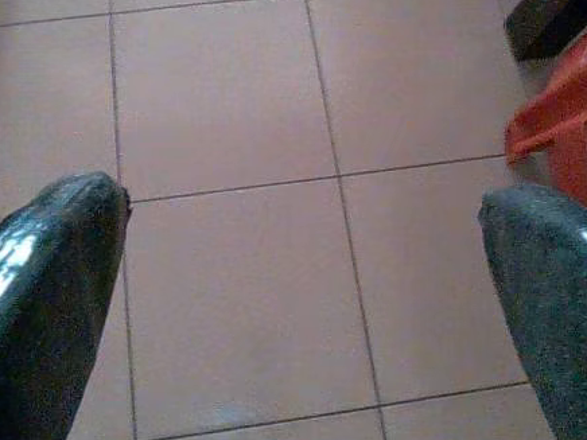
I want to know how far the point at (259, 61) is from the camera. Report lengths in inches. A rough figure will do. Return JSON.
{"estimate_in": 32}

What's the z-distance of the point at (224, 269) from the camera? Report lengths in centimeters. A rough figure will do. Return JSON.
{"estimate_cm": 72}

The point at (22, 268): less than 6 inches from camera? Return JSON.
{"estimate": true}

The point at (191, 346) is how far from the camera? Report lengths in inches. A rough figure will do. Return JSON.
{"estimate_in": 27}

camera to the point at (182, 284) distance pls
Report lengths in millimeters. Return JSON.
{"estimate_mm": 717}

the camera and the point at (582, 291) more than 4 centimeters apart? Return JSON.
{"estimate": true}

